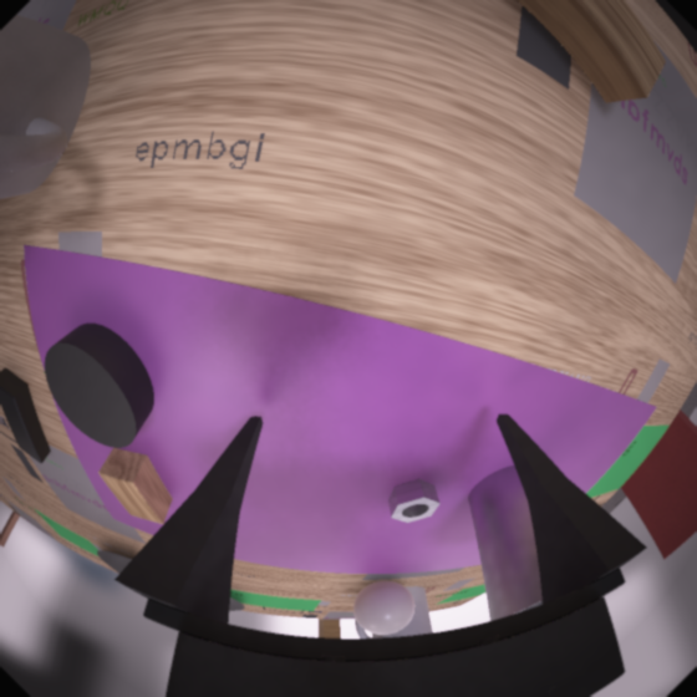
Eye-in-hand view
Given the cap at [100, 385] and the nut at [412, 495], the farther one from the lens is the nut.
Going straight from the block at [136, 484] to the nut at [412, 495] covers 15.6 cm.
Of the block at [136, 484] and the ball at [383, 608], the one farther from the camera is the ball.
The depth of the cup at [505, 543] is 11.6 cm.
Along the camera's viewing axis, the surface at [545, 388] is 12.8 cm out.
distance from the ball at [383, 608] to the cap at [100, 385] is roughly 30.0 cm
